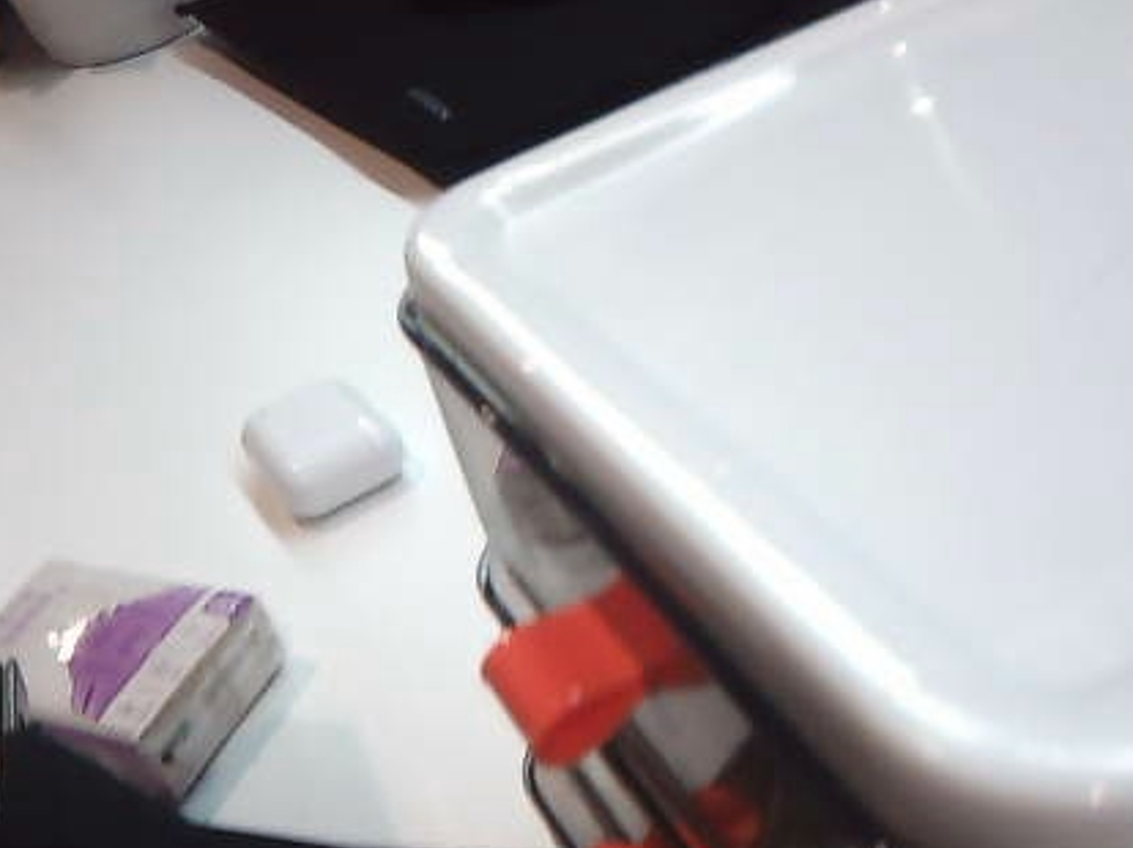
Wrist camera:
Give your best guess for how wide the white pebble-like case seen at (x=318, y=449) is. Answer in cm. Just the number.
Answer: 4.0
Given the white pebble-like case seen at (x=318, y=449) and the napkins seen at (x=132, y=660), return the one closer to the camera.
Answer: napkins
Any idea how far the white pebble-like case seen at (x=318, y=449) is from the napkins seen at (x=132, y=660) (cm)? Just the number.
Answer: 10.0
